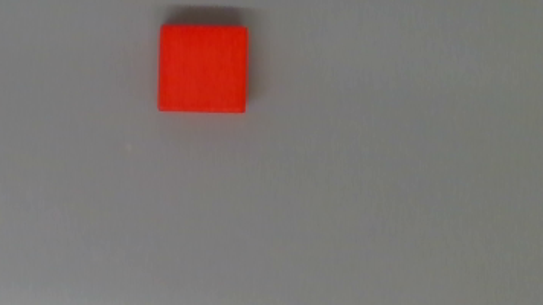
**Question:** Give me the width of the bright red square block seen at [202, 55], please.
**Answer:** Approximately 4.4 centimeters.

